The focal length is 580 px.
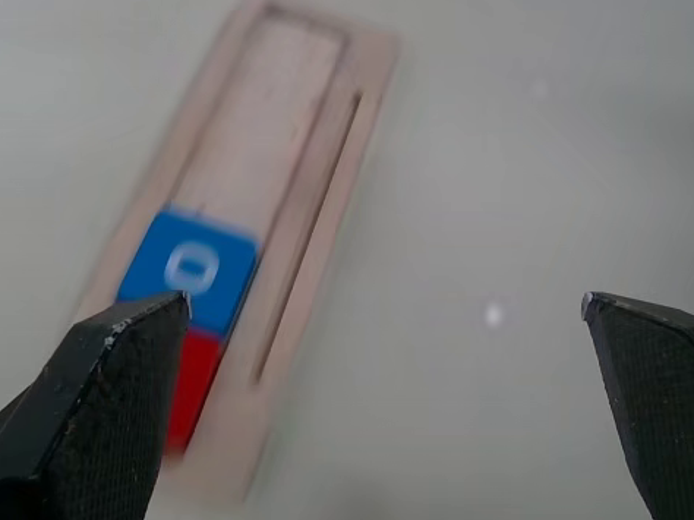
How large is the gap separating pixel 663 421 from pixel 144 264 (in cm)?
12.9

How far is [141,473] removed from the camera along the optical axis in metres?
0.076

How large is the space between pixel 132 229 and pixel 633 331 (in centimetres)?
13.6

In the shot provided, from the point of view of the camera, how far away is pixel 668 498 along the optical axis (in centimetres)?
7.7

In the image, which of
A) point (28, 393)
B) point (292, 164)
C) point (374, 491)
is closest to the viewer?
point (28, 393)

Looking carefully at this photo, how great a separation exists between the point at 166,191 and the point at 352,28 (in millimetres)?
93

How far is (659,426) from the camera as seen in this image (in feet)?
0.260

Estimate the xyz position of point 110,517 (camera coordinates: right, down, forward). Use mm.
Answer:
(-28, 31, 67)

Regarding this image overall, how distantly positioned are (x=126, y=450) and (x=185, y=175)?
0.396ft

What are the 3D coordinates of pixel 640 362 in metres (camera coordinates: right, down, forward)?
(0.043, 0.015, 0.084)

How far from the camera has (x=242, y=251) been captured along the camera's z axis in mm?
164

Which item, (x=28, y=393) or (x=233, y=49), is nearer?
(x=28, y=393)

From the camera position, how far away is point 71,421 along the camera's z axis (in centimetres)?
6.0

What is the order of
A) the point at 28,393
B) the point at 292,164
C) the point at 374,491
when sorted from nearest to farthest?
the point at 28,393
the point at 374,491
the point at 292,164

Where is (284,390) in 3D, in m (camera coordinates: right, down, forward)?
(-0.017, 0.036, 0.158)

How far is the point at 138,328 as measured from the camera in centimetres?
7.7

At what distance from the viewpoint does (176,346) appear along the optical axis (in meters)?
0.095

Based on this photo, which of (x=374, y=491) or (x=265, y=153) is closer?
(x=374, y=491)

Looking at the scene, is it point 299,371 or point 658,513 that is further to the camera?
point 299,371

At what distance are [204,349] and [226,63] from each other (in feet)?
0.329

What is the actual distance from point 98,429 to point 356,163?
0.446 feet

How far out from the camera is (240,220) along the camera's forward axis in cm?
17.5

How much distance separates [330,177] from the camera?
0.184m
